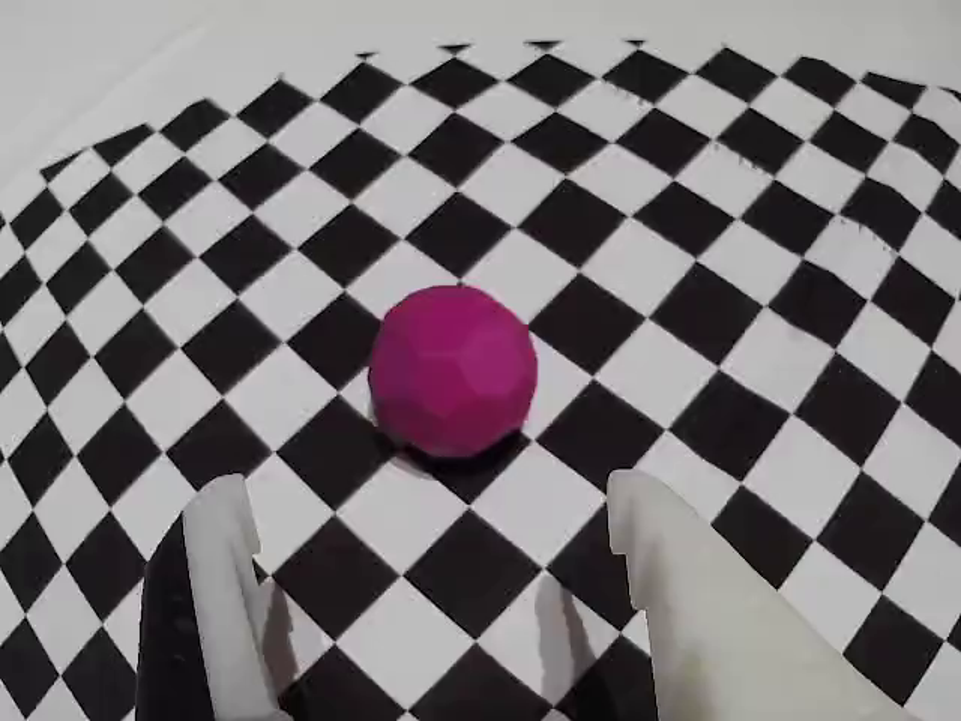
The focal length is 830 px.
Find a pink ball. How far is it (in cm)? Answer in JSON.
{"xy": [452, 359], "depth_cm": 14.9}
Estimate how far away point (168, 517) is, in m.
0.164
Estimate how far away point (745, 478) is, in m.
0.168
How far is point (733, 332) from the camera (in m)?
0.186
